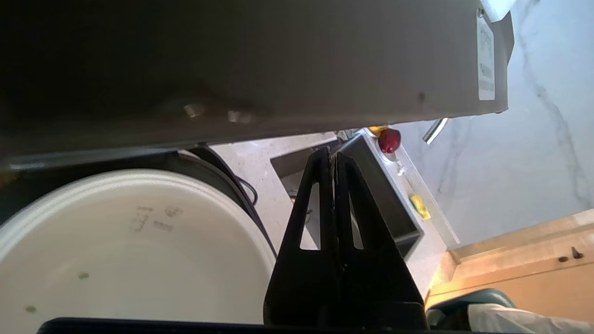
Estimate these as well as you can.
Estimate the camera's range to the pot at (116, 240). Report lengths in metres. 0.290
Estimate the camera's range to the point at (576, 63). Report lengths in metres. 0.777
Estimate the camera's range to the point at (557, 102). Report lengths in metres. 0.817
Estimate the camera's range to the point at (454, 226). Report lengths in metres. 1.061
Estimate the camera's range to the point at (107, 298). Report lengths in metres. 0.288
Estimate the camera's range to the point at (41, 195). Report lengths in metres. 0.202
